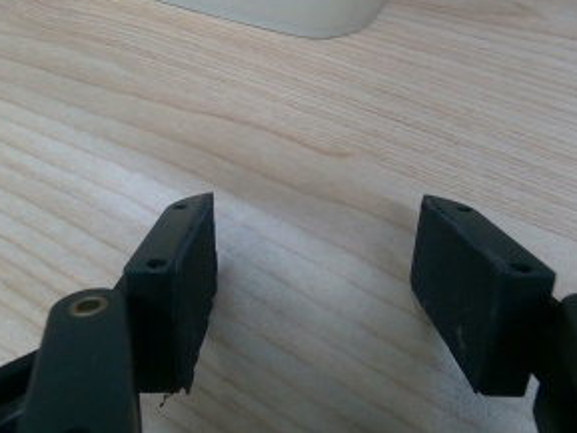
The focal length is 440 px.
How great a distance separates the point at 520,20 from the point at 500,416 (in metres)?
0.138

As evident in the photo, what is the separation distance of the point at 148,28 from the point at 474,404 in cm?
15.4

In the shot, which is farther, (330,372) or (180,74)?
(180,74)

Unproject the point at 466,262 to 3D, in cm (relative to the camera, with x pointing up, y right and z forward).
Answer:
(-0.8, 3.1, 7.6)

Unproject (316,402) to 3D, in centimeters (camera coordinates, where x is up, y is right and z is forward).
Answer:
(-4.1, 0.6, 9.6)

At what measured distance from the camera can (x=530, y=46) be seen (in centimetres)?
15.4

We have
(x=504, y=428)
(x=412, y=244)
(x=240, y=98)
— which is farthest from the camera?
(x=240, y=98)

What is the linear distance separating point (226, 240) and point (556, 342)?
0.075 metres

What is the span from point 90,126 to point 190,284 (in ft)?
0.276

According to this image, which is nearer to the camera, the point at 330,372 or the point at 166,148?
the point at 330,372

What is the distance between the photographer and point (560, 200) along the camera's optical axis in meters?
0.123

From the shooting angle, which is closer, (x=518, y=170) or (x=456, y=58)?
(x=518, y=170)

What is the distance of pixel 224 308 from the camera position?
0.346 ft

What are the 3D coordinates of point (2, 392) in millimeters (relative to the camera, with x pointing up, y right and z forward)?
(-25, -41, 61)

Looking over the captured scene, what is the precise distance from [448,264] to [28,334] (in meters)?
0.095

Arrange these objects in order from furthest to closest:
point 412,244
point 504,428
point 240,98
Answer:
1. point 240,98
2. point 412,244
3. point 504,428

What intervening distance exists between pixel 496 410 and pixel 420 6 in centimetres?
13.9

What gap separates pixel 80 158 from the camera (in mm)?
126

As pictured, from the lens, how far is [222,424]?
93 millimetres

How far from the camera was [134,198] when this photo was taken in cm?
12.0

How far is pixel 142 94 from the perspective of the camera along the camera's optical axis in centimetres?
13.9

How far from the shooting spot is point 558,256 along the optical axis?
115mm

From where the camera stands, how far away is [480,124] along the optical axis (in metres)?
0.136
